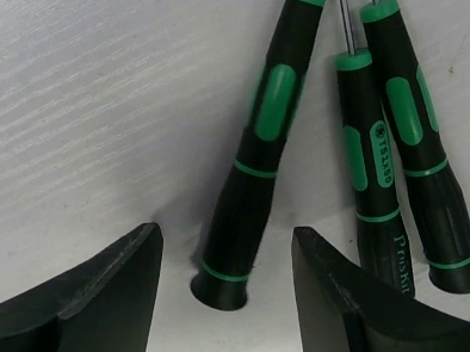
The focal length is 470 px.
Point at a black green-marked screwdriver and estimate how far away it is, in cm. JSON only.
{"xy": [443, 221], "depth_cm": 14.0}
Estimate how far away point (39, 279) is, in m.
0.152
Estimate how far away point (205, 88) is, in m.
0.129
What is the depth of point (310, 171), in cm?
14.4
